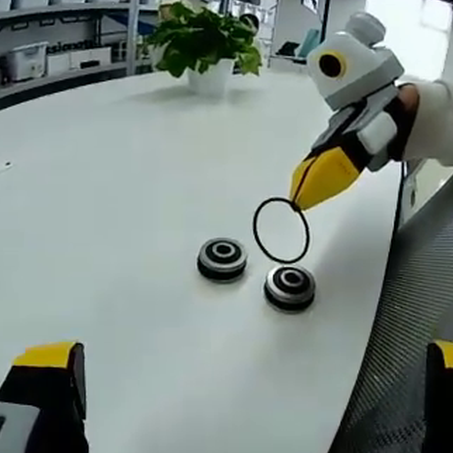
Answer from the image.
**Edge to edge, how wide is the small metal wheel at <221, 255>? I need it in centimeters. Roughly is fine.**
4 cm

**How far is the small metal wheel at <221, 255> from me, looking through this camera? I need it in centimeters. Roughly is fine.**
25 cm

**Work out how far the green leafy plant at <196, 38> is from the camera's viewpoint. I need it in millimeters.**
740 mm

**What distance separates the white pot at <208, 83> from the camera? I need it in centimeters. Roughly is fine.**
85 cm

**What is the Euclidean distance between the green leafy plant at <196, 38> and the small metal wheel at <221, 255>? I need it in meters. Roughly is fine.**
0.74 m

